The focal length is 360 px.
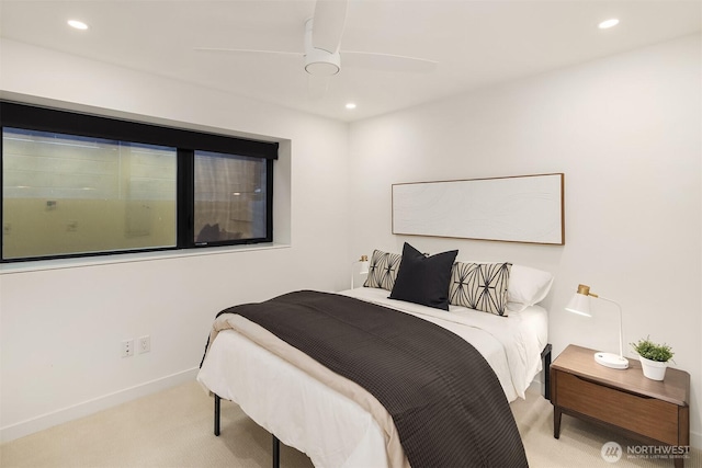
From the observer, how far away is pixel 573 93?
257cm

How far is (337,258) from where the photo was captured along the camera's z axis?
4117 millimetres

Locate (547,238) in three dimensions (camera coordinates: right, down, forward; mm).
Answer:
(1460, 33, 2688)

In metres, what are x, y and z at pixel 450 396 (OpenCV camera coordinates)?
(0.42, 0.69, 1.54)

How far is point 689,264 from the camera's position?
7.11 ft

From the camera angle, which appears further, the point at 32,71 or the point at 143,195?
the point at 143,195

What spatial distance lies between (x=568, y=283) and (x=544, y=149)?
3.30 ft

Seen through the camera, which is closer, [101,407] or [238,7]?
[238,7]

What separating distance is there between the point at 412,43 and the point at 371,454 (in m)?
2.18

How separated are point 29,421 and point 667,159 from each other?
4290mm

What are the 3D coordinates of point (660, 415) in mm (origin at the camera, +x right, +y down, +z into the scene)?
(1611, 947, 1884)

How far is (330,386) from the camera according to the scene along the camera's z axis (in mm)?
1563

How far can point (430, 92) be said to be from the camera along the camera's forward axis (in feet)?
10.3

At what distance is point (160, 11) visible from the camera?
189cm

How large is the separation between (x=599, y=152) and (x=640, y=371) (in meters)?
1.41

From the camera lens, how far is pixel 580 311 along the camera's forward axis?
2.21 m

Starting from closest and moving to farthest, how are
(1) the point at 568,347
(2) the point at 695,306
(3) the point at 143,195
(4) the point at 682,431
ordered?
(4) the point at 682,431, (2) the point at 695,306, (1) the point at 568,347, (3) the point at 143,195

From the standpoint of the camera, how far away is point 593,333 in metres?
2.53

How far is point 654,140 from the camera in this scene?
226cm

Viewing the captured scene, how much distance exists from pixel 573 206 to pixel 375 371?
1.98 meters

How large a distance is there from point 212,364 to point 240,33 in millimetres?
1969

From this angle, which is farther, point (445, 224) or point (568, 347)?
point (445, 224)

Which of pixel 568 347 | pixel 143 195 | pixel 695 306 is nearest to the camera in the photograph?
pixel 695 306
